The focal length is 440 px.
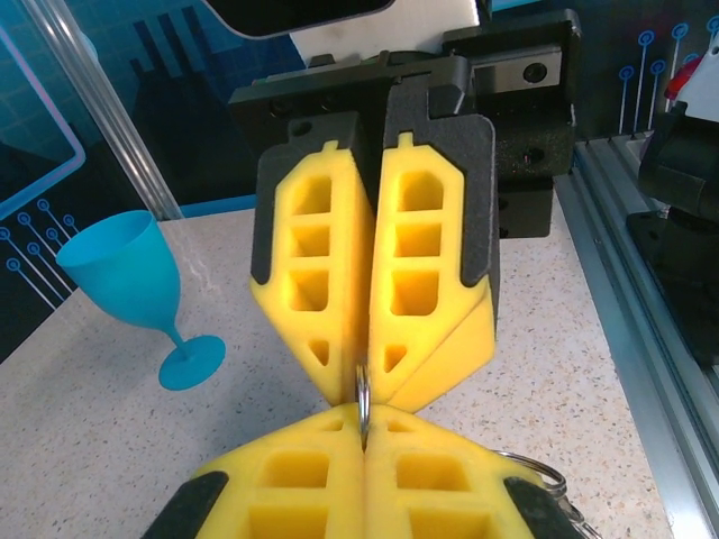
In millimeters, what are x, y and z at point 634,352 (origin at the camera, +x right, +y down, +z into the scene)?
(230, 70, 362)

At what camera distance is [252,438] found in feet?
1.23

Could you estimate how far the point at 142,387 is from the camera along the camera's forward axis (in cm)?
45.9

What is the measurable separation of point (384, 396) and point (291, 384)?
0.34m

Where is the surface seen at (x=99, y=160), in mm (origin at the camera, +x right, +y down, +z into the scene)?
(-438, -184, 731)

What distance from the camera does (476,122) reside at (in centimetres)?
9.9

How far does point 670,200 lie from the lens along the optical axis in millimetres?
334

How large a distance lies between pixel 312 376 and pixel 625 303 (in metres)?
0.40

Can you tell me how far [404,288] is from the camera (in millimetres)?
99

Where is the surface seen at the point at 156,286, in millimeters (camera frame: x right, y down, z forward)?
(-177, 16, 381)

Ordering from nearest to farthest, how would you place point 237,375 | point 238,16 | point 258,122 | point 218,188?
point 238,16 → point 258,122 → point 237,375 → point 218,188

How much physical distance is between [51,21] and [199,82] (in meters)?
0.22

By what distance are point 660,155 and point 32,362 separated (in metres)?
0.71

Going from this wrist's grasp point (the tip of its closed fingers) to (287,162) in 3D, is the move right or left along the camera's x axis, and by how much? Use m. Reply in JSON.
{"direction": "left", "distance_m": 0.020}

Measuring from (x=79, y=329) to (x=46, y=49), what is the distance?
16.98 inches

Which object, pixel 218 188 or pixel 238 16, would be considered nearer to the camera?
pixel 238 16

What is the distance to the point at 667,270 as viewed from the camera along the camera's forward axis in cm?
38.9

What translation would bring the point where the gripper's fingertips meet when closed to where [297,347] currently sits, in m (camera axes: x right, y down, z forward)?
(-0.015, -0.016, 0.007)

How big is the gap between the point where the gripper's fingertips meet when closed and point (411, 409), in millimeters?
13

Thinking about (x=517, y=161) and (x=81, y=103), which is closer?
(x=517, y=161)

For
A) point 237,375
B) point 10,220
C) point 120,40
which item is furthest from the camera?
point 120,40

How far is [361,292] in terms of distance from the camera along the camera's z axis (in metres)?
0.11

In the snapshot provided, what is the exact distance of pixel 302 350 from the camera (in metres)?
0.10

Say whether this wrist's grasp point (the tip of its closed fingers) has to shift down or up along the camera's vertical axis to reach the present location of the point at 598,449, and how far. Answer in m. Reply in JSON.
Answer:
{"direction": "down", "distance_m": 0.090}

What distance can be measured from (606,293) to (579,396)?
132 millimetres

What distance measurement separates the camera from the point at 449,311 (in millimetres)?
91

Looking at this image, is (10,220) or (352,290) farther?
(10,220)
